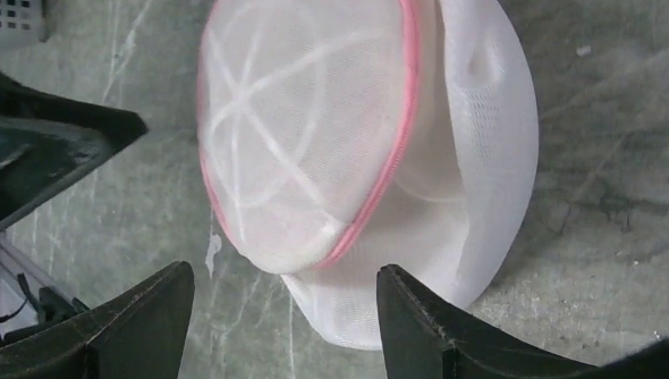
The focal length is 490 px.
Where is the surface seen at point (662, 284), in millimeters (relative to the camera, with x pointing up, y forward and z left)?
(-31, 163, -106)

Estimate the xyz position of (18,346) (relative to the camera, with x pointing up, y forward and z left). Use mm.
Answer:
(-27, 80, 55)

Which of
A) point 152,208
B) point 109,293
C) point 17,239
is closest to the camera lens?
point 152,208

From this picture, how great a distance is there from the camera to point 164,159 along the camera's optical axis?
35.8 cm

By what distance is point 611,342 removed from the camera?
17.4cm

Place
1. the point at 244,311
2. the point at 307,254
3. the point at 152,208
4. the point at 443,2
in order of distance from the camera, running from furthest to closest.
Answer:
the point at 152,208 → the point at 244,311 → the point at 307,254 → the point at 443,2

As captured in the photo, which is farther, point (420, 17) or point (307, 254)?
point (307, 254)

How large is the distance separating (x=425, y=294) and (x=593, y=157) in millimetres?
98

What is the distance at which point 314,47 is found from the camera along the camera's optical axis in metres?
0.19

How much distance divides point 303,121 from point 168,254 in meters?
0.23

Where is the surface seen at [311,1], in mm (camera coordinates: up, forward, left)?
(72, 193, 9)

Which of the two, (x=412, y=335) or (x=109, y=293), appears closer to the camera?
(x=412, y=335)

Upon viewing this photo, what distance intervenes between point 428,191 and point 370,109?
0.04m

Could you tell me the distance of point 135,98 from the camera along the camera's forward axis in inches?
14.92

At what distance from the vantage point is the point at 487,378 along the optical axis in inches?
2.40

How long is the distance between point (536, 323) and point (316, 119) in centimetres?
11.4

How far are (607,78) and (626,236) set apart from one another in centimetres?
5.3

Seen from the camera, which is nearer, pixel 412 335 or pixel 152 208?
pixel 412 335

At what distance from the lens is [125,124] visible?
26.7cm

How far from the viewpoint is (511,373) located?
63 millimetres

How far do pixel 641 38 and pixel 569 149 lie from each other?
40 mm

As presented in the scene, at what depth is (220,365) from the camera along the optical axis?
337 millimetres

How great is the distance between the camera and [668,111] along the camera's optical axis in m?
0.16
